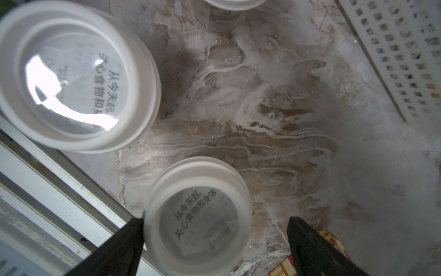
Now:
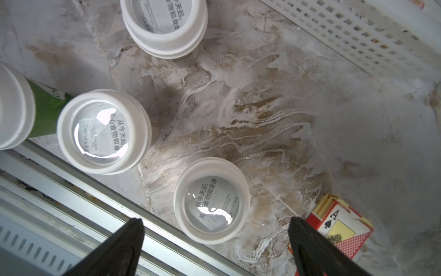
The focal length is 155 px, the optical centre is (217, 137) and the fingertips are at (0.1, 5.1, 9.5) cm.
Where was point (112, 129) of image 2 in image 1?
[98, 82]
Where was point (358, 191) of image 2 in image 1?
[352, 234]
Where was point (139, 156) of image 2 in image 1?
[132, 137]
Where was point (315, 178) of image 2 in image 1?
[317, 210]
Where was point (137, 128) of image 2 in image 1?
[141, 95]
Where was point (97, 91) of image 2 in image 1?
[92, 11]
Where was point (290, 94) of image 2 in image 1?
[322, 113]
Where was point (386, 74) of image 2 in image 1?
[416, 125]
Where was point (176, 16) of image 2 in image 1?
out of view
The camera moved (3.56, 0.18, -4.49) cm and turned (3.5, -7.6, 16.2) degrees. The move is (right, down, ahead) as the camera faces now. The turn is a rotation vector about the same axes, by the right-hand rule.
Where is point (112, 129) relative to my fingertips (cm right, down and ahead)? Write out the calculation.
Match in image 1: (98, 82)
Lens distortion: small
Without the rotation = (98, 82) rotated by (-3.5, 7.6, -16.2) degrees = (121, 126)
Shift in x = 121 - 112 = 9 px, too small to triangulate
Estimated depth ≈ 13.8 cm
Right of the camera = (x - centre x) · depth / focal length = (112 - 217) · 13.8 / 155 = -9.3 cm
Down from the camera = (y - centre y) · depth / focal length = (129 - 137) · 13.8 / 155 = -0.7 cm
Offset = (right, down, depth) - fingertips = (-9.3, -0.7, 13.8) - (0.1, 5.1, 9.5) = (-9.4, -5.8, 4.3) cm
If I closed now, would that point be between the fingertips? no
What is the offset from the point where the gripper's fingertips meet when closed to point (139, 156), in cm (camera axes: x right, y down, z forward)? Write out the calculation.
Match in image 1: (132, 137)
Lens distortion: small
Without the rotation = (132, 137) rotated by (-3.5, 7.6, -16.2) degrees = (161, 166)
Shift in x = 161 - 139 = 22 px
Pixels from centre = 161 - 217 = -56 px
Depth = (focal length · move right - pixels from centre · move ahead) / shift = (155 · 3.56 - (-56) · (-4.49)) / 22 = (551.8 - 251.44) / 22 = 300.36 / 22 = 13.7 cm
Right of the camera = (x - centre x) · depth / focal length = (139 - 217) · 13.7 / 155 = -6.9 cm
Down from the camera = (y - centre y) · depth / focal length = (156 - 137) · 13.7 / 155 = 1.7 cm
Offset = (right, down, depth) - fingertips = (-6.9, 1.7, 13.7) - (0.1, 5.1, 9.5) = (-7.0, -3.4, 4.2) cm
If I closed now, would that point be between the fingertips? no
